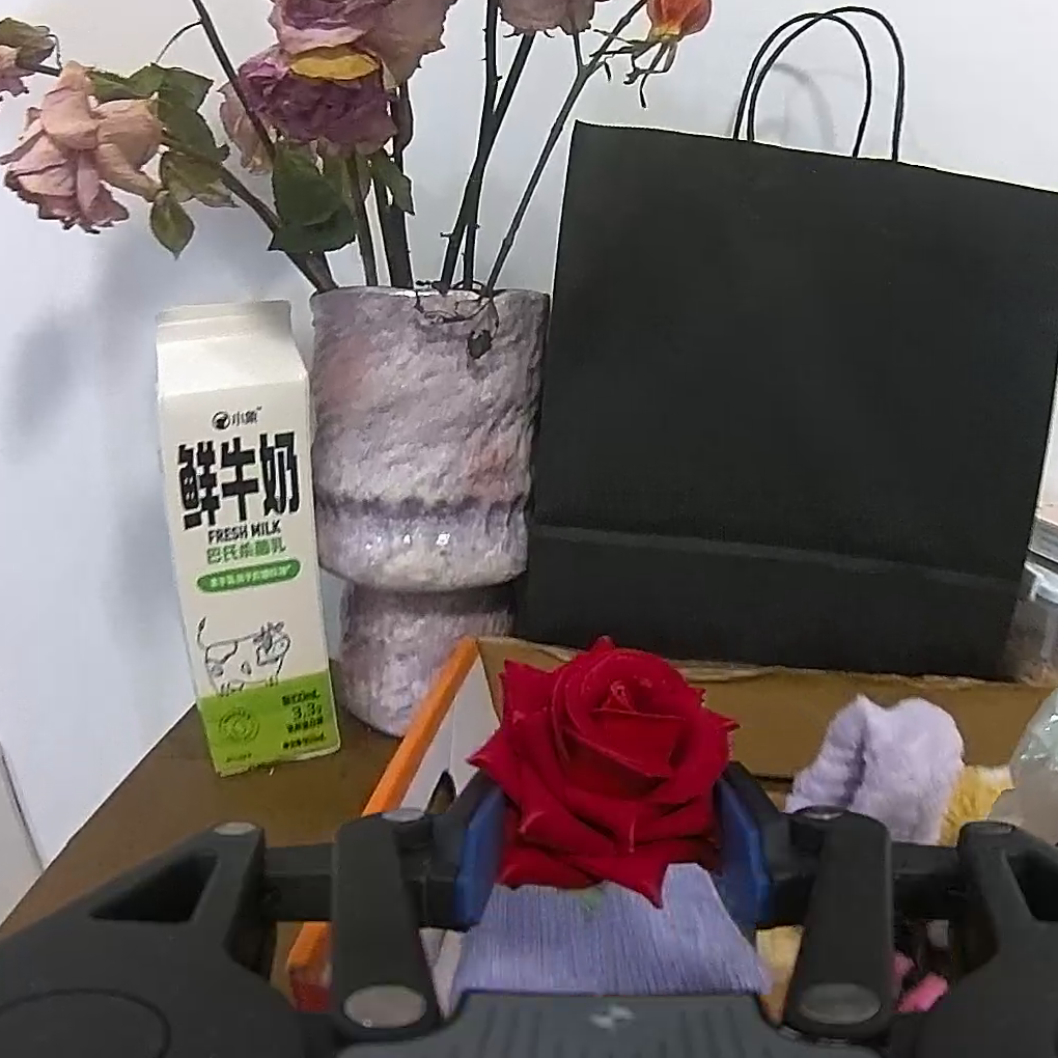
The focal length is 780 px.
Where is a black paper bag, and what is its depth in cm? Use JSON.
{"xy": [801, 360], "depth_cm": 34.9}
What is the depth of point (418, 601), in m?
0.39
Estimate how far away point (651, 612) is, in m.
0.39
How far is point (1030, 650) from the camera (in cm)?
38.4
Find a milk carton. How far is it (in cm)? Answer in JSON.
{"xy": [235, 430], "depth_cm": 31.6}
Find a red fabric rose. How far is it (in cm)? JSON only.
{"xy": [605, 753], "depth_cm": 13.5}
